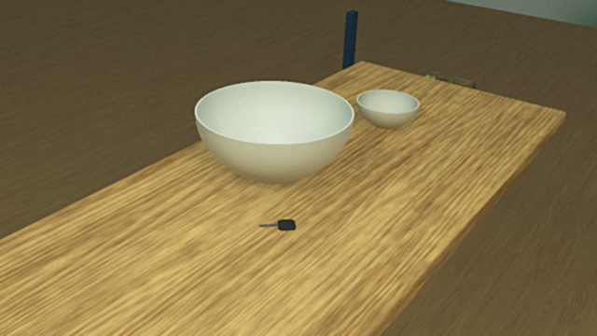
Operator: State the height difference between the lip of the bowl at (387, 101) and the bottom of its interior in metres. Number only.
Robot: 0.043
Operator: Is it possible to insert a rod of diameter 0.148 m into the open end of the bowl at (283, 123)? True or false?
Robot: True.
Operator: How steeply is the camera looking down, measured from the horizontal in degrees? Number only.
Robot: 28
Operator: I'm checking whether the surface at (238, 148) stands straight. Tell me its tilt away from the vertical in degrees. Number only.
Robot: 7
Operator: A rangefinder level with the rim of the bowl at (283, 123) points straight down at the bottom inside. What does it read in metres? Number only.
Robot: 0.106
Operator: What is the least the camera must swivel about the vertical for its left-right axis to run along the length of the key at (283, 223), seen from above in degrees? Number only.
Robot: 6
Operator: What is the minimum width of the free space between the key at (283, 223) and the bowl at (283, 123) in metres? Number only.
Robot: 0.068
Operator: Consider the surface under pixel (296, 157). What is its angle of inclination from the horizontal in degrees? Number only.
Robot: 78
